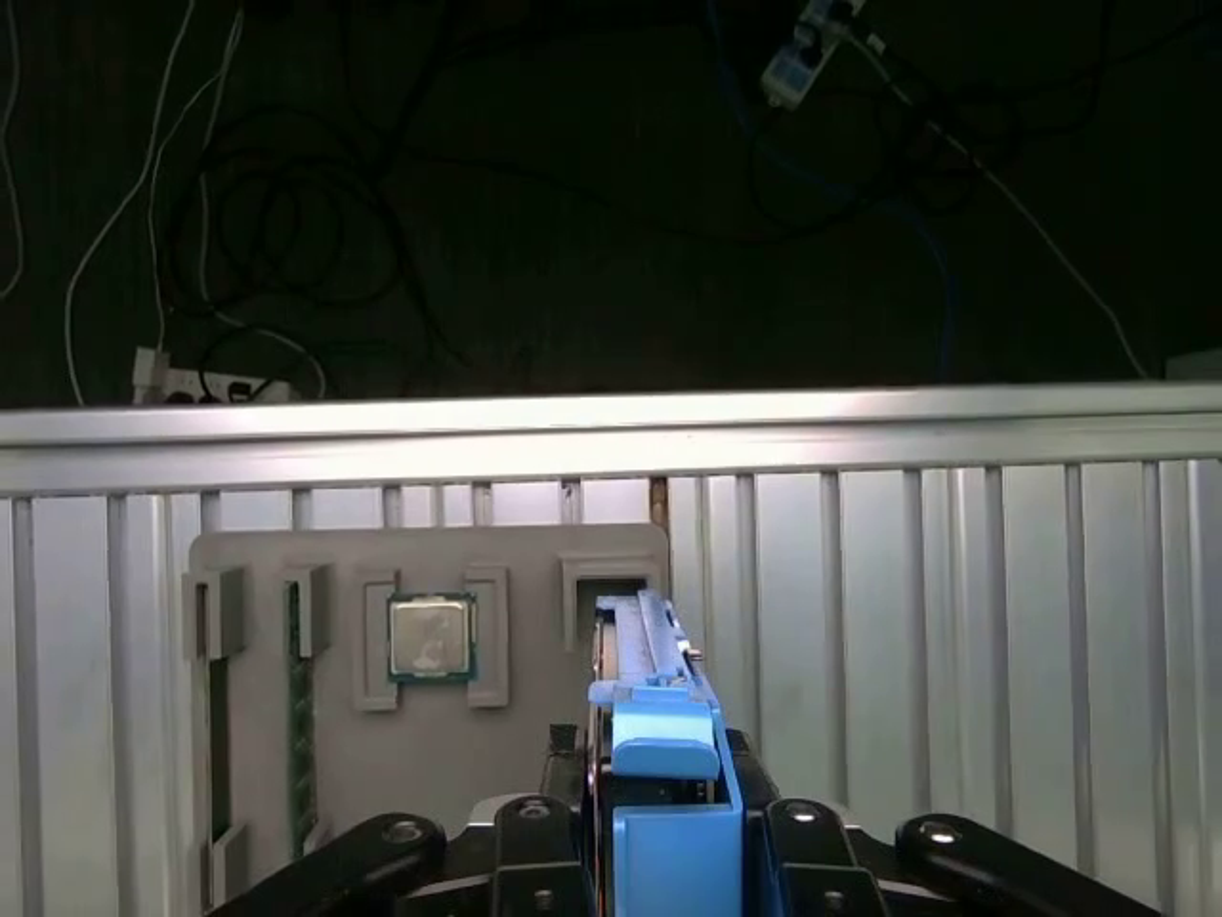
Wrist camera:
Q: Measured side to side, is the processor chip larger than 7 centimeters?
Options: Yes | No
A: No
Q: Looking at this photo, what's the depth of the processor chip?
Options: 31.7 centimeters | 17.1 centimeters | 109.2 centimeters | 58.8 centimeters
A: 31.7 centimeters
